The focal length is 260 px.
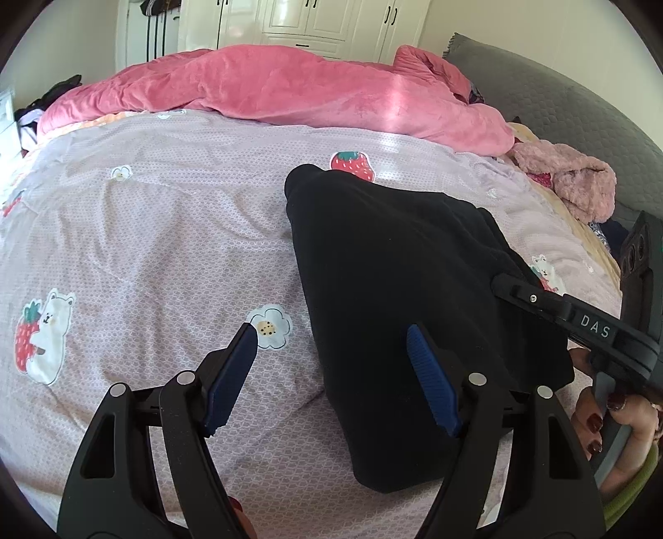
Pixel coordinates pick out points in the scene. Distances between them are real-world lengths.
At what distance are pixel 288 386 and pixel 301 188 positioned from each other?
15.6cm

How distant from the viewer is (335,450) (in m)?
0.121

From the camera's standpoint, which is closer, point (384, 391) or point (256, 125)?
point (384, 391)

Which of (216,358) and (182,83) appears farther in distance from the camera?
(182,83)

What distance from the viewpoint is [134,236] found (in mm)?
185

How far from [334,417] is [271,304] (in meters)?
0.092

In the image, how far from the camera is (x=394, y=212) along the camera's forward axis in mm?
185

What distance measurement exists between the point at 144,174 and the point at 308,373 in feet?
0.946

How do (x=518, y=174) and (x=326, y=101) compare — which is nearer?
(x=326, y=101)

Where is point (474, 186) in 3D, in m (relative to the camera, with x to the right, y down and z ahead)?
(0.249, -0.135, 0.380)

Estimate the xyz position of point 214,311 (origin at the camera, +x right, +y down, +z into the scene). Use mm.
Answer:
(-85, 34, 169)

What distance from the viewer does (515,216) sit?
34.9 cm

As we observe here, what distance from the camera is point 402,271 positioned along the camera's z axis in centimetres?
14.5

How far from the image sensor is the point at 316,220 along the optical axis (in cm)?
18.1

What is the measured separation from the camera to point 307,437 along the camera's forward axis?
12.5 centimetres

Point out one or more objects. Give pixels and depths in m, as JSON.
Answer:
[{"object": "folded black fabric garment", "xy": [398, 299], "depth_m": 0.134}, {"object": "lilac patterned bedsheet", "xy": [158, 232], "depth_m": 0.194}]

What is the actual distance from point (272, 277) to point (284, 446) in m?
0.126

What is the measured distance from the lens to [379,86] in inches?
14.10
